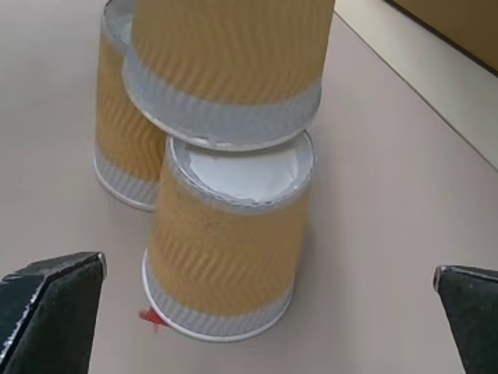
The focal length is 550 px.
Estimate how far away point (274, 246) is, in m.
0.198
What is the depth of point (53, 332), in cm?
7.5
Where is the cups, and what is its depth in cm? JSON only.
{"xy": [221, 245], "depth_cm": 19.2}
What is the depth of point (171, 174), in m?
0.191
